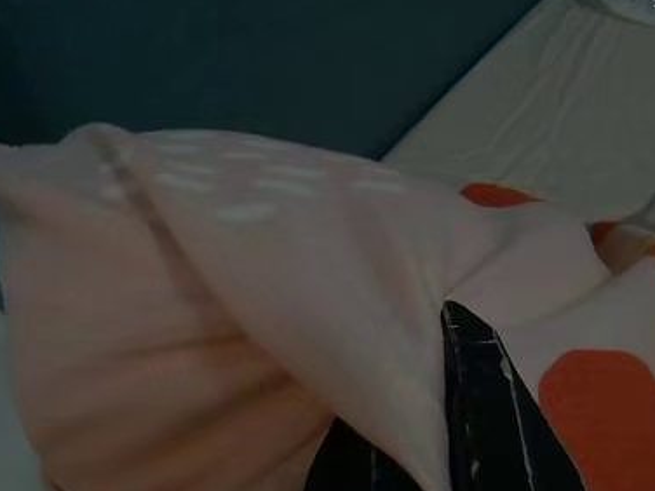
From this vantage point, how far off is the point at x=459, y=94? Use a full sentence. The z-distance from the camera to the point at x=459, y=94 is 76.6 cm.
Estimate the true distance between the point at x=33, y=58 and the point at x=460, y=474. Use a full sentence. The point at x=33, y=58 and the point at x=460, y=474 are 37.7 cm apart.
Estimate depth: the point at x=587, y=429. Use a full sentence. From where the picture was taken, the point at x=587, y=429 is about 11.1 cm away.
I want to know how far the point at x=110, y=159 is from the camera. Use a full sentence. The range from the camera to the point at x=110, y=159 is 14.5 cm.
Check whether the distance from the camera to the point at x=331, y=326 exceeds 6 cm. Yes.
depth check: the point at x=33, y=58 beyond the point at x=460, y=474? Yes.
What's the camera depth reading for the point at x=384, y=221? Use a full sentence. From the viewpoint of this photo, the point at x=384, y=221 is 12.9 cm away.
